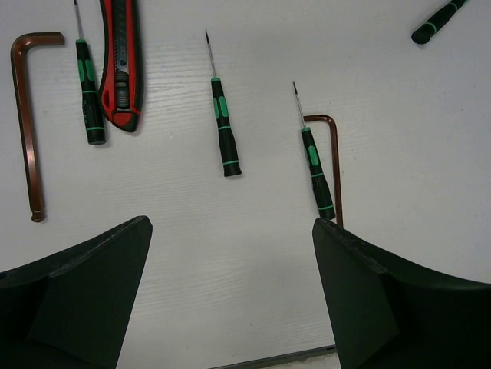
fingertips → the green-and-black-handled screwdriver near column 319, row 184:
18.1 centimeters
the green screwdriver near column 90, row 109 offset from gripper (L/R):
13.6 centimeters to the left
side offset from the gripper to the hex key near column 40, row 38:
18.4 centimeters to the left
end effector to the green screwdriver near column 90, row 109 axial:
15.1 centimeters
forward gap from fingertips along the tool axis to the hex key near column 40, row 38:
20.0 centimeters
